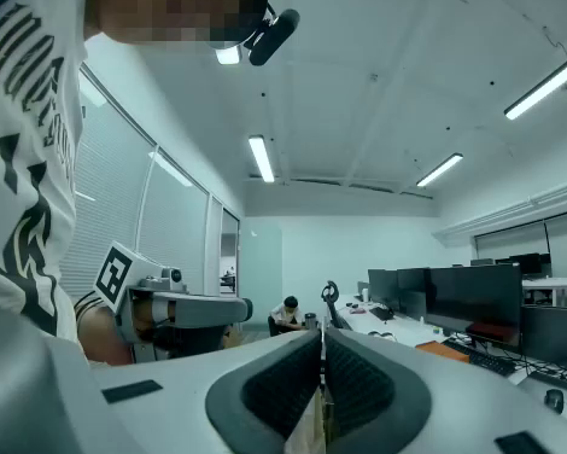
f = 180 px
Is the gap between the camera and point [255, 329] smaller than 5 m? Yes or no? yes
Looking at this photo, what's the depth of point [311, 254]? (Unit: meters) 3.95
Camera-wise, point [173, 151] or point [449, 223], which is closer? point [173, 151]
